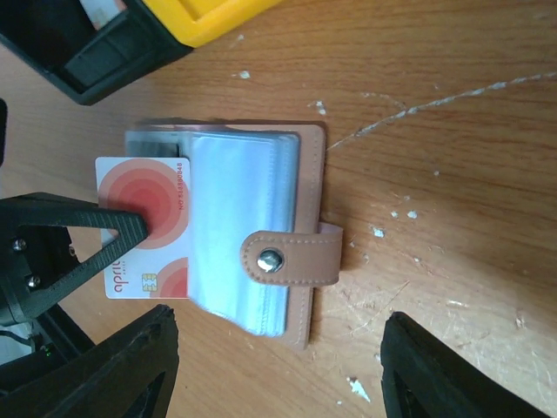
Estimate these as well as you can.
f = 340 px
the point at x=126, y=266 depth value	20cm
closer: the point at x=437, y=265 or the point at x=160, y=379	The point at x=160, y=379
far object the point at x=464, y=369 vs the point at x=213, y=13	The point at x=213, y=13
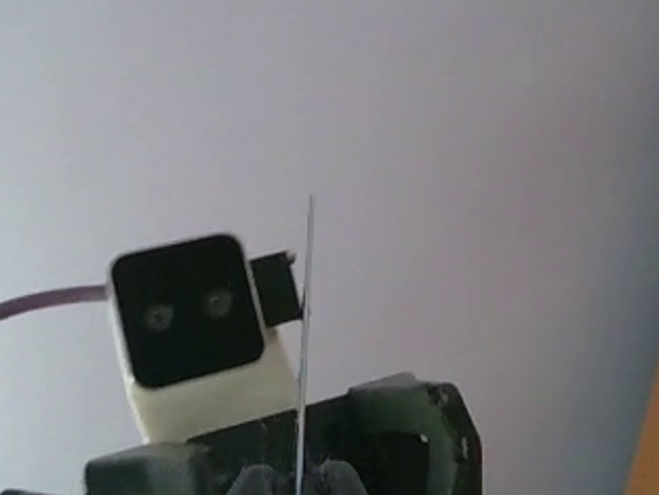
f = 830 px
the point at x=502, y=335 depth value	74cm
